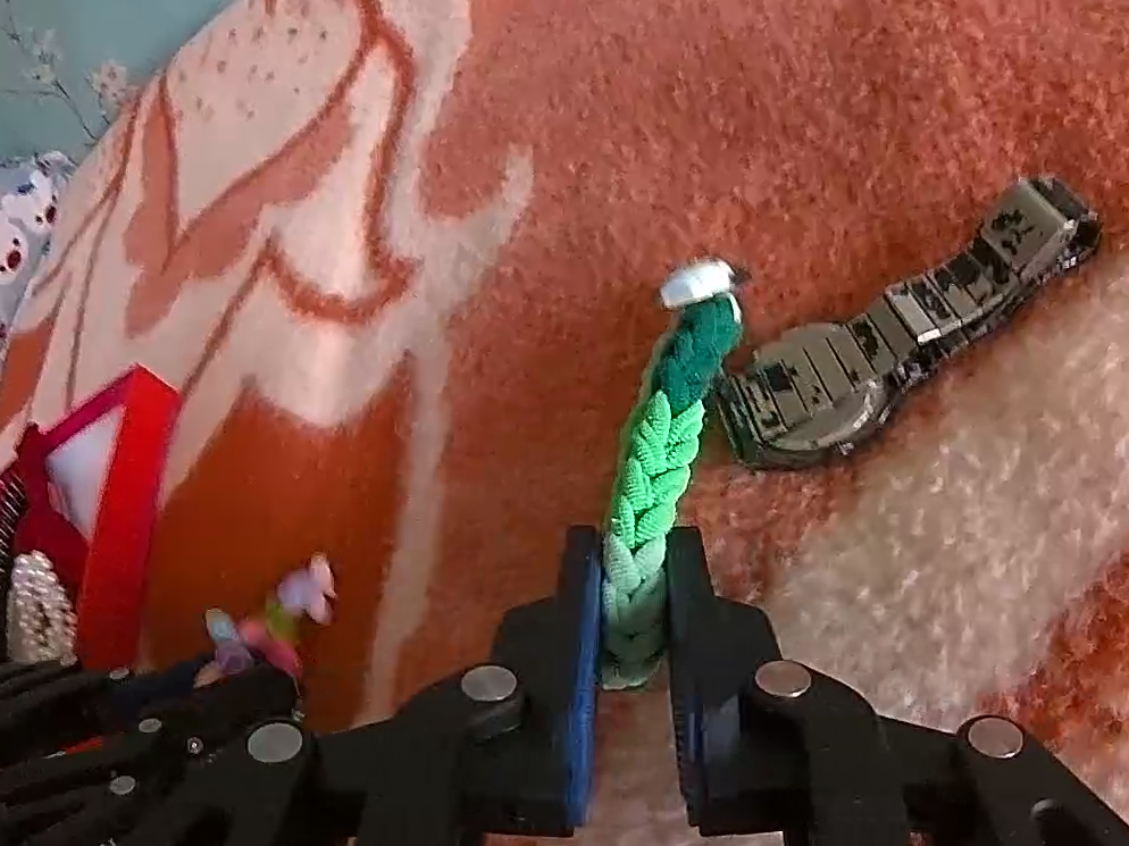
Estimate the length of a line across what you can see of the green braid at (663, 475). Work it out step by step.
True size ≈ 1.3 cm
Edge pixels: (617, 464), (690, 482)
Apparent size = √((690 − 617)² + (482 − 464)²) = 75 px
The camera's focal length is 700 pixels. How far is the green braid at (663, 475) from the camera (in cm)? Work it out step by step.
Distance from the camera = focal length × true size / apparent size = 700 × 1.3 / 75 = 12.1 cm
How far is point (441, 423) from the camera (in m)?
0.20
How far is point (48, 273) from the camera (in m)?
0.48
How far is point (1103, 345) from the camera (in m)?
0.11
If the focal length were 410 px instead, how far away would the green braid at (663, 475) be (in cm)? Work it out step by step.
Distance from the camera = focal length × true size / apparent size = 410 × 1.3 / 75 = 7.1 cm
